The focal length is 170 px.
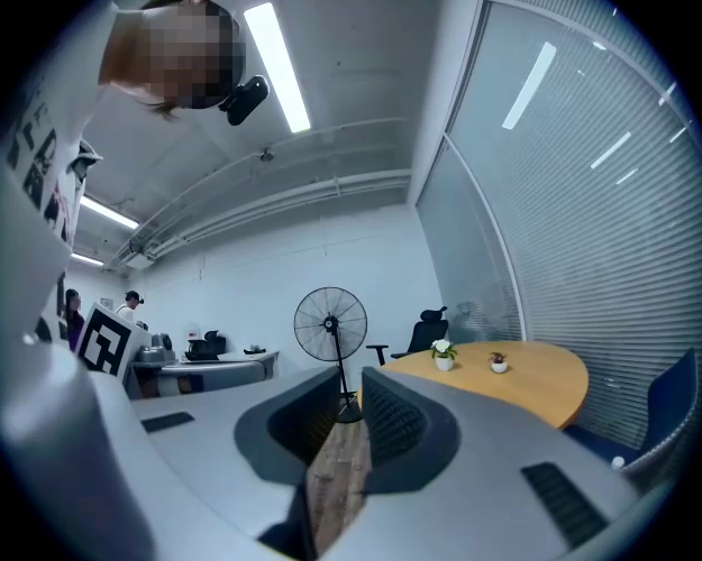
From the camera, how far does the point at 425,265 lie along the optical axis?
214.5cm

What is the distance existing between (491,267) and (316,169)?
2.743m

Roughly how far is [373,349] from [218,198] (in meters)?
3.620

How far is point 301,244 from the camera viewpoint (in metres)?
2.480

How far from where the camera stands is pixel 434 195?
160.9 cm

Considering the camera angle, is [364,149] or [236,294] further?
[236,294]

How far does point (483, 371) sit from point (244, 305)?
2843mm

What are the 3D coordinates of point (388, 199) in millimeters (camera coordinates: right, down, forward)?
(591, -1306, 2524)

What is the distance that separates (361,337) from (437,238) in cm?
137.9

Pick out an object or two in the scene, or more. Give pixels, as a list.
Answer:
- desk [215, 360]

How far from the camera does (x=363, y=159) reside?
96.89 inches

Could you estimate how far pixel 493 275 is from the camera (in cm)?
99.5

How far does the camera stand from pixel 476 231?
3.614ft

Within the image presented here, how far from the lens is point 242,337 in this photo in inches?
87.76

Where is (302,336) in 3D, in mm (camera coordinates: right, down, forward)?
(-513, 589, 1701)

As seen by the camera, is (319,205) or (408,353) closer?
(408,353)

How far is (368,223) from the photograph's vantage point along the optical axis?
2.441 m

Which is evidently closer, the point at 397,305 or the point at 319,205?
the point at 397,305
